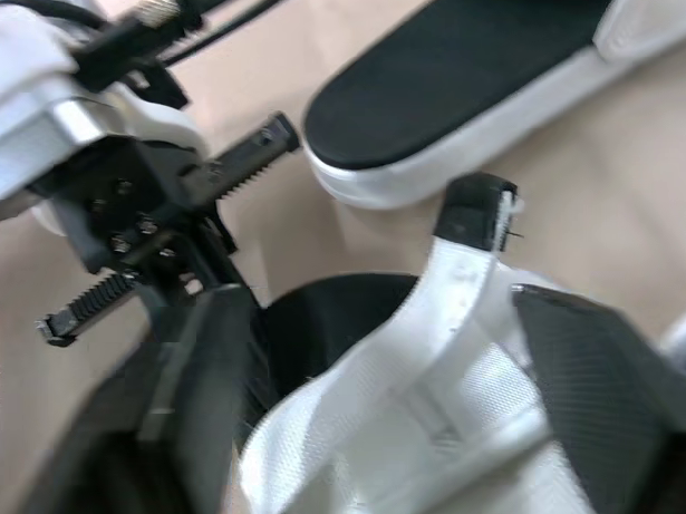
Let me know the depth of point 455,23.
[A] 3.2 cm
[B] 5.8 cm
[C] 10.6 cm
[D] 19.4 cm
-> D
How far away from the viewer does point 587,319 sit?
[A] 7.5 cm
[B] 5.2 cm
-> A
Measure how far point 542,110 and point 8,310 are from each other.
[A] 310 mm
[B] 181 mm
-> A
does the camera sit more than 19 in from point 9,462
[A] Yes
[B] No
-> B
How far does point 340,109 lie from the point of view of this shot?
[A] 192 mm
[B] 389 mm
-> A
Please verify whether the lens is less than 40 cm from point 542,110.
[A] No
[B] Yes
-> B
